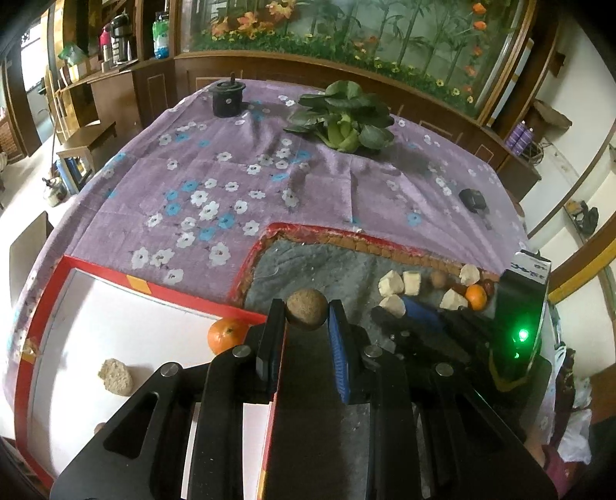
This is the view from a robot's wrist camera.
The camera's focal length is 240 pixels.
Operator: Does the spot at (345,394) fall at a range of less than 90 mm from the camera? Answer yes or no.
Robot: Yes.
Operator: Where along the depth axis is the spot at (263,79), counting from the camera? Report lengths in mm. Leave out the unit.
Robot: 983
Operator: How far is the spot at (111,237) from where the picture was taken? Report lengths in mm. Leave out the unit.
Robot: 213
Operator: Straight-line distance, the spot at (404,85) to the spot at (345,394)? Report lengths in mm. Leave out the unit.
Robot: 1362
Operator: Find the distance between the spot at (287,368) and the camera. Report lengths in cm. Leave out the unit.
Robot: 17.6
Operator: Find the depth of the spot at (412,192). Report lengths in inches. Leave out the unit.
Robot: 13.3
